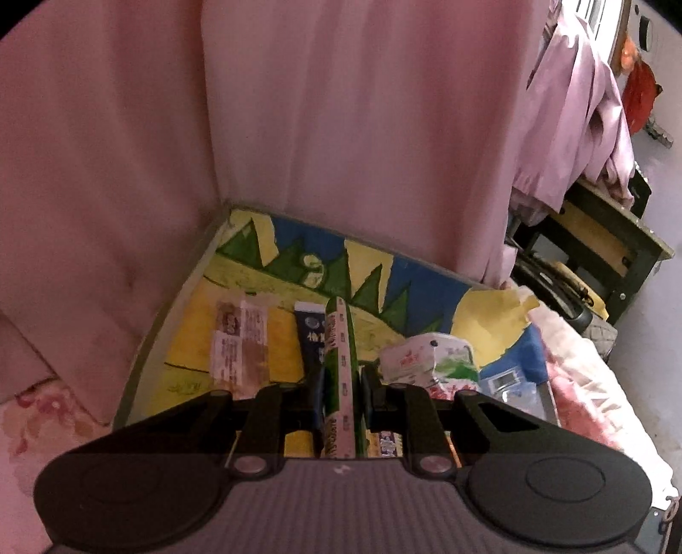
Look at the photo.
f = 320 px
At which pixel can you see the dark-framed wooden table, and how far away, in centimetres? Return JSON. -> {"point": [605, 243], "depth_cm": 54.5}
Let me check the distance from point column 284, row 310 to point column 283, row 149. Use centimetres. Return JSON. -> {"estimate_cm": 14.2}
At which pixel can you see a painted board, and how far away, in centimetres? Return JSON. -> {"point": [238, 272], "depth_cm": 27.5}
